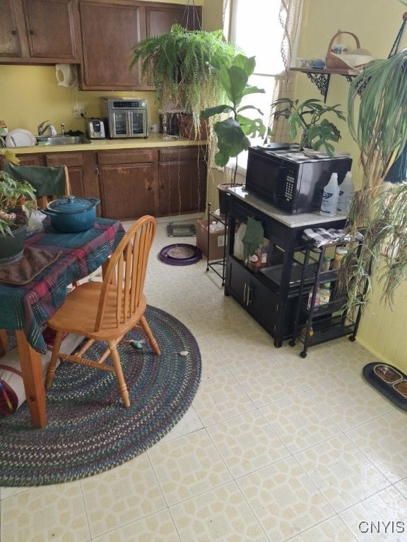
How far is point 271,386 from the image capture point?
2123 mm

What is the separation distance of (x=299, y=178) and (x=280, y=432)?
51.2 inches

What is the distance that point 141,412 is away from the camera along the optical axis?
1924 mm

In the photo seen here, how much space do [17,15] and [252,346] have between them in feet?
11.0

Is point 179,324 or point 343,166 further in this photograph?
point 179,324

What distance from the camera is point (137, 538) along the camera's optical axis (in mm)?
1415

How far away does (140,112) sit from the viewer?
388 centimetres

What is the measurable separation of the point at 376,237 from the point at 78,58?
127 inches

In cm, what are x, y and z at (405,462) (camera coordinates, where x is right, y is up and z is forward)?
(90, -85, 173)

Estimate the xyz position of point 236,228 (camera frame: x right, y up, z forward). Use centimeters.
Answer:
(24, 31, 283)

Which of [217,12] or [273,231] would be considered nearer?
[273,231]

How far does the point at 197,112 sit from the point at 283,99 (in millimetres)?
794

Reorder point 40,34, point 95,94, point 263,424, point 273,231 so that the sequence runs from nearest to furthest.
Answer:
point 263,424
point 273,231
point 40,34
point 95,94

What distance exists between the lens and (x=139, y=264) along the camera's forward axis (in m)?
1.80

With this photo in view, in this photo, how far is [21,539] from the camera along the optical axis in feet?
4.61

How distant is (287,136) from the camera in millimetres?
2795

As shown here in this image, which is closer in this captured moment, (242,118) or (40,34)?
(242,118)

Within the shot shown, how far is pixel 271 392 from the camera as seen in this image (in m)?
2.09

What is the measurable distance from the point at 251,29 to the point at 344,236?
7.24ft

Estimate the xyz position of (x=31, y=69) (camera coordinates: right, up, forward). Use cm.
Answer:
(-166, 195, 375)

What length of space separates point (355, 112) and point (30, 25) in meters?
2.89

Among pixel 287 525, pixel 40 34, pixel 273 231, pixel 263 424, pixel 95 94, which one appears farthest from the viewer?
pixel 95 94

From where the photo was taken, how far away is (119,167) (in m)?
3.83
